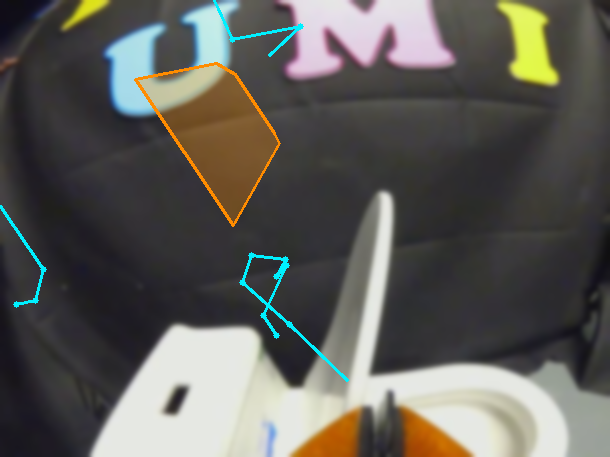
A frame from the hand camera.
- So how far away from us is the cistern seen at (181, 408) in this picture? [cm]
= 33.7
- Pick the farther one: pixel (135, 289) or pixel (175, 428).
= pixel (135, 289)
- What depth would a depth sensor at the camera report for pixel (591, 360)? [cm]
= 71.7
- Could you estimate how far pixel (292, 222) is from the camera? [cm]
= 70.0
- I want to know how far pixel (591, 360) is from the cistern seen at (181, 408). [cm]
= 125.7
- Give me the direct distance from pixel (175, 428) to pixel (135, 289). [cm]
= 51.7
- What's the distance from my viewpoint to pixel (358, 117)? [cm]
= 64.3
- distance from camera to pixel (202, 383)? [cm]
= 39.1
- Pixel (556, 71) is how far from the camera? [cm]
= 57.1
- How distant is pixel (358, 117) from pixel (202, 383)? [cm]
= 61.7
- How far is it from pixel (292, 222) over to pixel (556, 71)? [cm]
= 82.2
